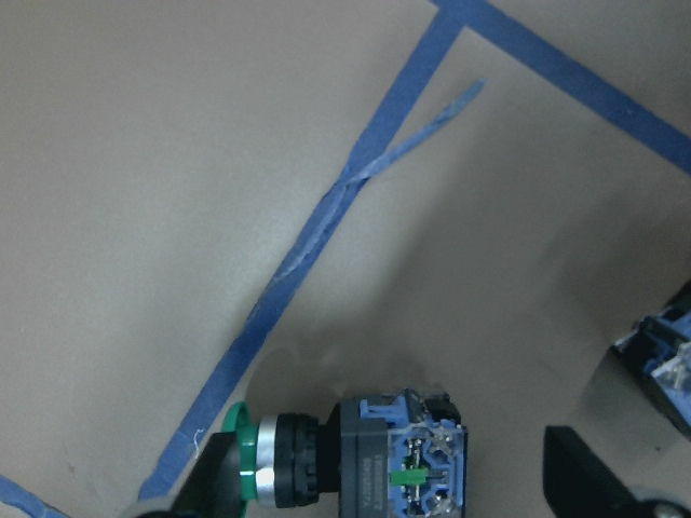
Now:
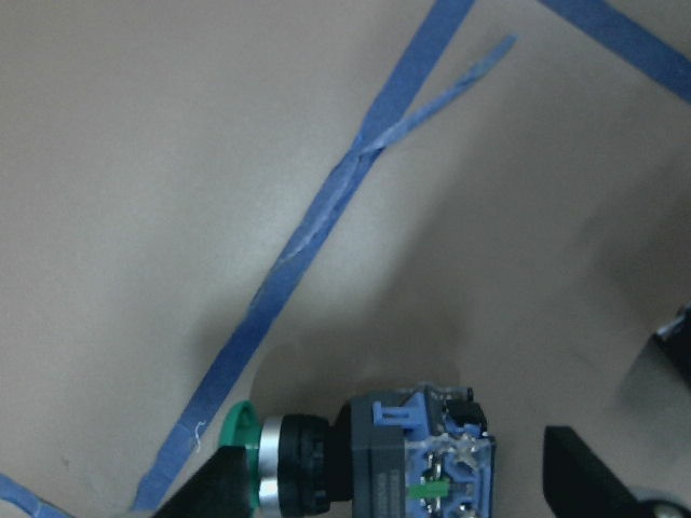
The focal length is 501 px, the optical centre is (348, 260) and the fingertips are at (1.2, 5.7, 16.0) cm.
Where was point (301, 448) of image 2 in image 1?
[295, 439]
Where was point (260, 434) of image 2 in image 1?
[257, 430]
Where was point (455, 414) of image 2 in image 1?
[432, 409]
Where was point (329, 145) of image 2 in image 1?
[320, 175]
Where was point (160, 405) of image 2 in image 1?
[161, 413]
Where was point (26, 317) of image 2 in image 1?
[39, 332]
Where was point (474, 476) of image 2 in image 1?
[449, 463]
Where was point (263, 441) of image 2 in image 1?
[261, 436]
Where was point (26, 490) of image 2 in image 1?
[33, 496]
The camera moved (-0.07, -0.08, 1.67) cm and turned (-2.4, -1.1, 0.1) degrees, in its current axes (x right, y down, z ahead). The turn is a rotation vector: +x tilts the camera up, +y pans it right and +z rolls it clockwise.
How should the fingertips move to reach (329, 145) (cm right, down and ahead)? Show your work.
Same point in image 1: (320, 175)
Lens distortion: small
Without the rotation = (320, 175) rotated by (2.4, 1.1, -0.1) degrees = (329, 153)
Shift in y = 153 - 145 = 8 px, too small to triangulate
Depth by eye: about 15.4 cm
Right of the camera = (x - centre x) * depth / focal length = (329 - 348) * 15.4 / 501 = -0.6 cm
Down from the camera = (y - centre y) * depth / focal length = (145 - 260) * 15.4 / 501 = -3.5 cm
From the fingertips = (right, down, depth) - fingertips = (-0.6, -3.5, 15.4) - (1.2, 5.7, 16.0) = (-1.8, -9.2, -0.6) cm
Between the fingers? no
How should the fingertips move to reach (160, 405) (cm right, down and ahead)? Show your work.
Same point in image 1: (161, 413)
Lens distortion: small
Without the rotation = (161, 413) rotated by (2.4, 1.1, -0.1) degrees = (174, 390)
Shift in y = 390 - 405 = -15 px
Pixels from centre = 390 - 260 = 130 px
Depth = (focal length * move down - pixels from centre * move ahead) / shift = (501 * (-0.08) - 130 * 1.67) / (-15) = (-40.08 - 217.1) / (-15) = -257.18 / (-15) = 17.1 cm
Right of the camera = (x - centre x) * depth / focal length = (160 - 348) * 17.1 / 501 = -6.4 cm
Down from the camera = (y - centre y) * depth / focal length = (405 - 260) * 17.1 / 501 = 4.9 cm
From the fingertips = (right, down, depth) - fingertips = (-6.4, 4.9, 17.1) - (1.2, 5.7, 16.0) = (-7.6, -0.8, 1.1) cm
Between the fingers? no
